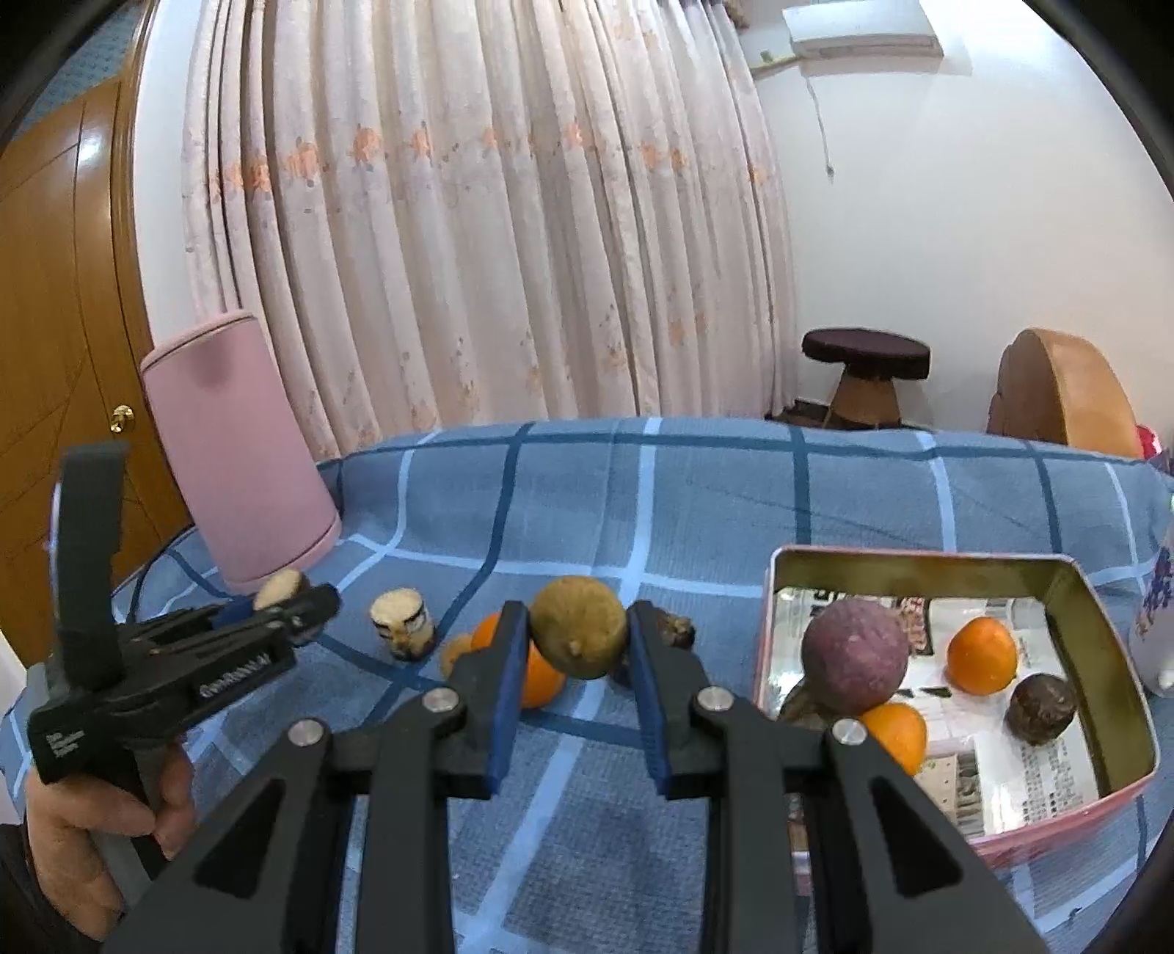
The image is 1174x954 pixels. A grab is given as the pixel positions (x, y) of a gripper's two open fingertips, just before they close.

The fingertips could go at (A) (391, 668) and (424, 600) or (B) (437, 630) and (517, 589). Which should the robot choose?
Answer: A

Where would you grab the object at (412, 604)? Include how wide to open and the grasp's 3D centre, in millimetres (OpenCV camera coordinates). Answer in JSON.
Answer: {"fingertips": [[368, 650], [448, 612]], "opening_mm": 55, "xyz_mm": [-97, 76, 247]}

